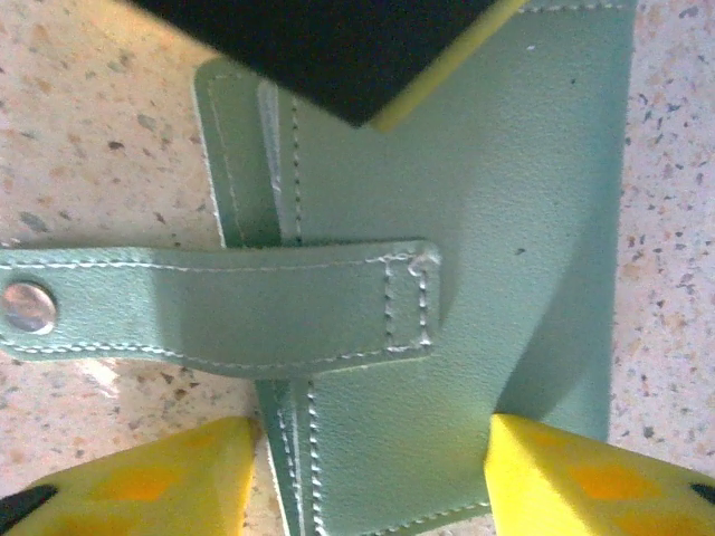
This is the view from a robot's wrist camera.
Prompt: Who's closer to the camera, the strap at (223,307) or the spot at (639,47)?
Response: The strap at (223,307), I think.

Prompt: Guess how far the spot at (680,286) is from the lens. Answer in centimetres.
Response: Roughly 11.3 centimetres.

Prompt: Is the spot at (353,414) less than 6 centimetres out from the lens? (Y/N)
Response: N

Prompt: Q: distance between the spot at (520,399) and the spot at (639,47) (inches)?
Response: I get 3.3 inches.

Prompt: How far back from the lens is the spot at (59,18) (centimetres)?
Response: The spot at (59,18) sits about 7.3 centimetres away.

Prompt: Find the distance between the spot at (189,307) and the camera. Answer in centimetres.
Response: Its depth is about 7.4 centimetres.

